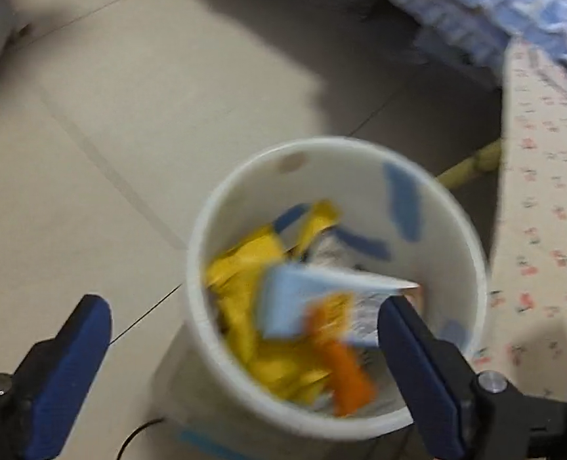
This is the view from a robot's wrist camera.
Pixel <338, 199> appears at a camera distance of 0.310 metres.
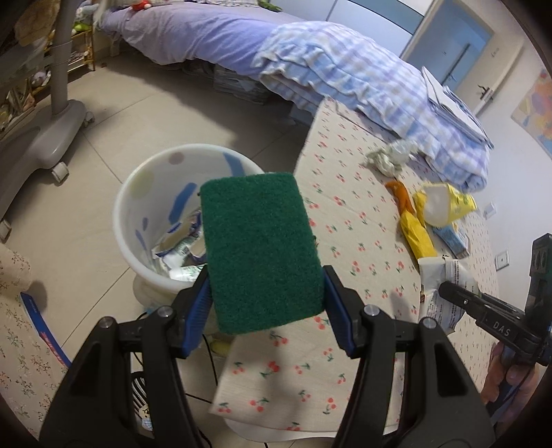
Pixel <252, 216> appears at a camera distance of 0.113 metres.
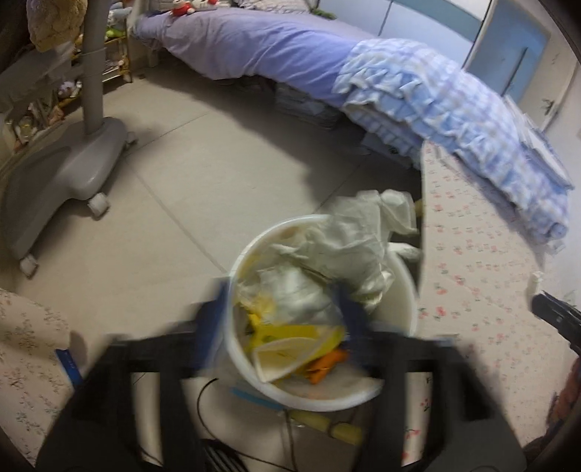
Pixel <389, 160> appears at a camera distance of 0.851 metres.
